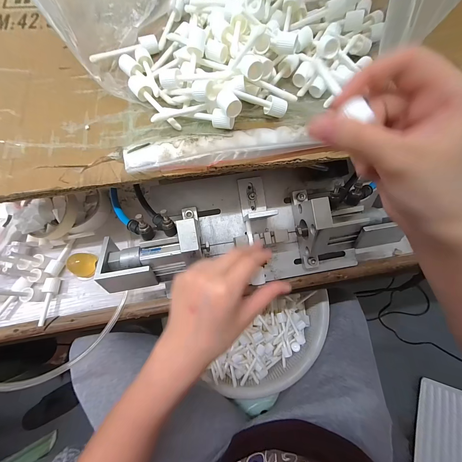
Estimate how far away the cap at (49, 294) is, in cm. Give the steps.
Endpoints: (58, 277), (37, 326)
True size ≈ 7.7 cm
Size in the image = sqrt((58 - 37)^2 + (326 - 277)^2) = 53 px
Focal length ≈ 220 px
Depth = focal length * true size / size in the image = 220 * 7.7 / 53 = 32.0 cm
